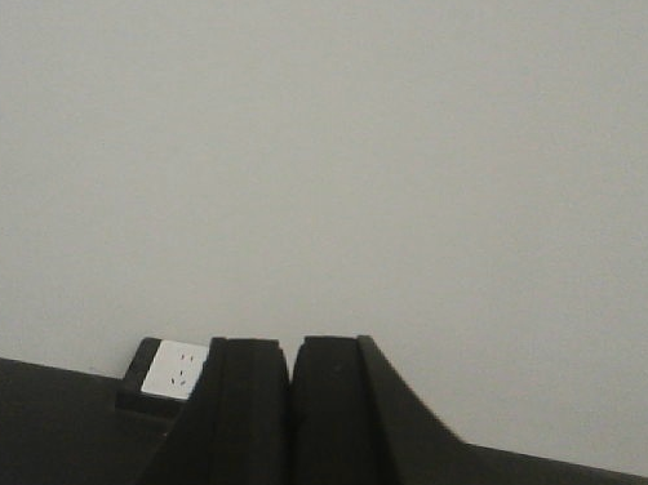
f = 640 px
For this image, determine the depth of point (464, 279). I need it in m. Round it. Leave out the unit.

0.86

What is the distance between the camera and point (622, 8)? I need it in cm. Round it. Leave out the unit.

82

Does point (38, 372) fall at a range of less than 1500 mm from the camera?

yep

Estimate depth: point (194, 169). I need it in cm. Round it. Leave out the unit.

87

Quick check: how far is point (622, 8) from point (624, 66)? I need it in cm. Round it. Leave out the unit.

7

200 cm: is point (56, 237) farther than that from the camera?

nope

